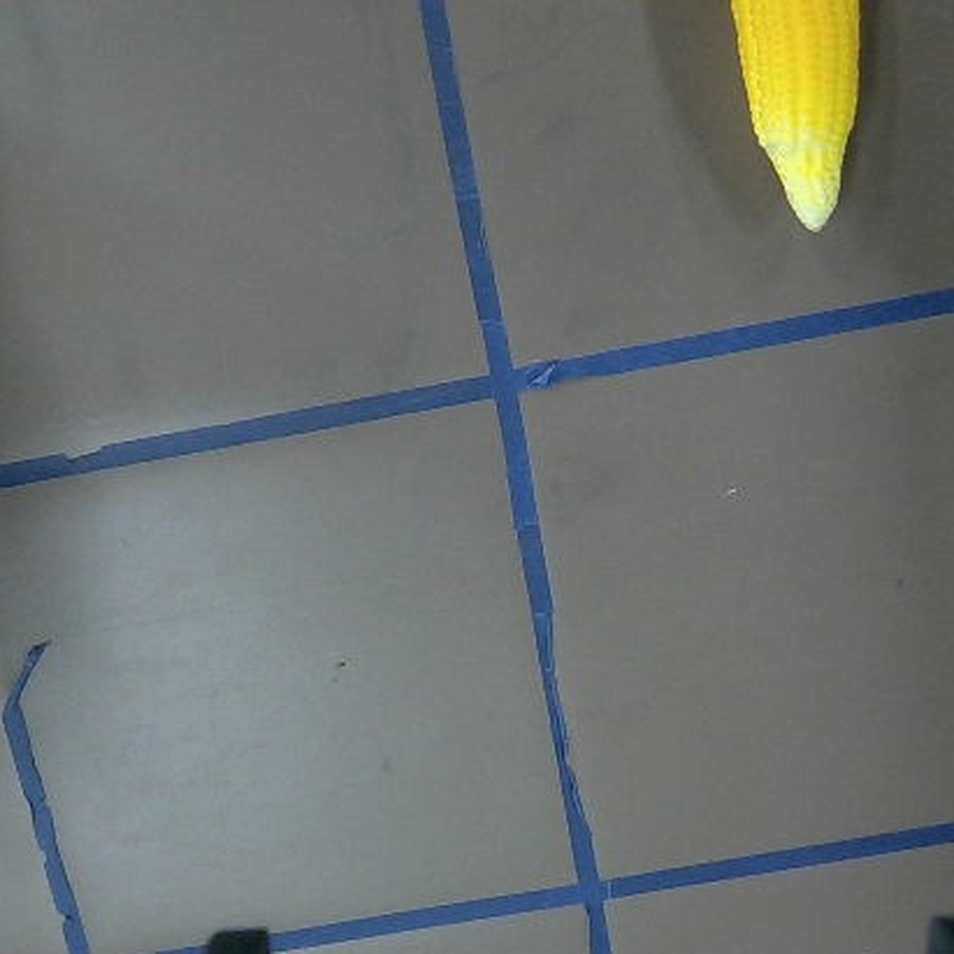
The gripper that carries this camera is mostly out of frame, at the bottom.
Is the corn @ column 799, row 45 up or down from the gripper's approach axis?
Up.

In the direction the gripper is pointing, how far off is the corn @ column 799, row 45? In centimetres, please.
24.8 centimetres.

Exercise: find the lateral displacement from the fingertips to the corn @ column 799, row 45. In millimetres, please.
Right 88 millimetres.

